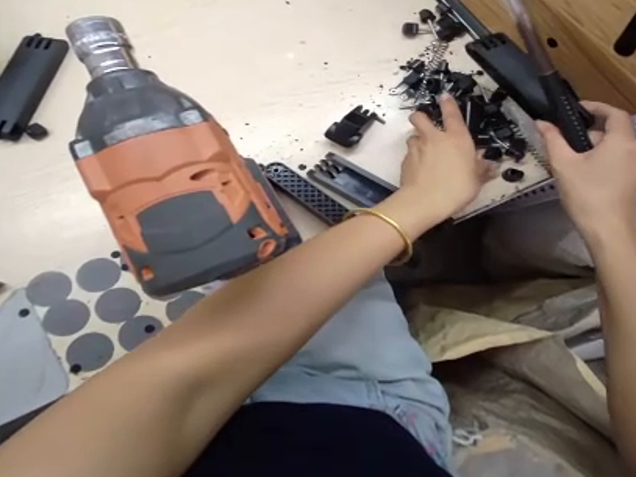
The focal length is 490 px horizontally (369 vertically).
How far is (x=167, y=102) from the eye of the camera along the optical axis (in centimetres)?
20.1

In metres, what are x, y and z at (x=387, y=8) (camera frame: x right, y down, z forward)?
(0.070, -0.304, 0.438)

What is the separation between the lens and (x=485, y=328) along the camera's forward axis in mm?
556

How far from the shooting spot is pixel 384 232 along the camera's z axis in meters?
0.316

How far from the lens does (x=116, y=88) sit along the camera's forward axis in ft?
0.668

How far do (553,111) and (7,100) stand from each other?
0.447 meters

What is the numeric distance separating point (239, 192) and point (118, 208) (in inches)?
1.86

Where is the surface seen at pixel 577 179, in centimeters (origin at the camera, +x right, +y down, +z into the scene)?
(17.9, -5.1, 32.2)

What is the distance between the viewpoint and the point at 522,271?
0.911 metres

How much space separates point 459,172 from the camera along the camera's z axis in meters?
0.352

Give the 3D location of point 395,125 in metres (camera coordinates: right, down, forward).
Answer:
(0.073, -0.136, 0.436)

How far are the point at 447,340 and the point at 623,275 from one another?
27.0 cm

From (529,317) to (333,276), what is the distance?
50.2 centimetres

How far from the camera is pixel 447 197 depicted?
0.339 m

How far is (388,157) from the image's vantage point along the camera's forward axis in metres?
0.434

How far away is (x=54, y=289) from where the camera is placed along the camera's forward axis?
17.19 inches
